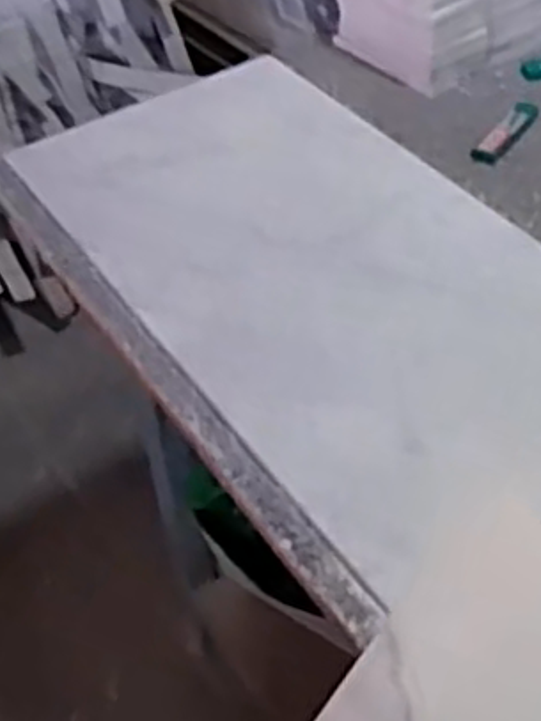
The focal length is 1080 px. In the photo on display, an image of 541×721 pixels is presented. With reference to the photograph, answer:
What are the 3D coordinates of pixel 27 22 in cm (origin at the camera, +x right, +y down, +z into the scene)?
(-43.5, -60.6, 189.0)

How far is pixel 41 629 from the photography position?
63.08 inches

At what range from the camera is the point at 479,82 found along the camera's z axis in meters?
1.09

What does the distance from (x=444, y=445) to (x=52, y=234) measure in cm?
41.2

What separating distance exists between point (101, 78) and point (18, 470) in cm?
72.2

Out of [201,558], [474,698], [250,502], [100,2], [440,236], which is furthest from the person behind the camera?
[100,2]

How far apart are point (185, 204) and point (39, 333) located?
3.750 feet

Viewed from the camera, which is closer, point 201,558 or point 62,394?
point 201,558

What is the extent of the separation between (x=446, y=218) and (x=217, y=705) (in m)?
0.87

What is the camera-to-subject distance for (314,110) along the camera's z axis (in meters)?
1.05

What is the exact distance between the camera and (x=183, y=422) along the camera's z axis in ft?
2.58

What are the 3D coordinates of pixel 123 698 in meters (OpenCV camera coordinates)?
(-0.205, 0.470, 1.549)

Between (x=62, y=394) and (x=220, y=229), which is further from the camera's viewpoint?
(x=62, y=394)

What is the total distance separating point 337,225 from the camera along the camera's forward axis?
2.940ft

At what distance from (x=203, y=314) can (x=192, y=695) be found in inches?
33.22

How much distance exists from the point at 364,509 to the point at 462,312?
0.19 m

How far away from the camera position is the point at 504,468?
70.6 cm

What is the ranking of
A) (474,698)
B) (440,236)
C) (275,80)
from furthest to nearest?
(275,80) → (440,236) → (474,698)

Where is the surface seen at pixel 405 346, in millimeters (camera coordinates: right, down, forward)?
(98, -11, 785)

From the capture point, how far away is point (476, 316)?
0.81m

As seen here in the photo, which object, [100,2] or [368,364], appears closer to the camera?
[368,364]

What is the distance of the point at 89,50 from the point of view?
191.4cm

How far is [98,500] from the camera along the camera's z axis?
1.68 meters
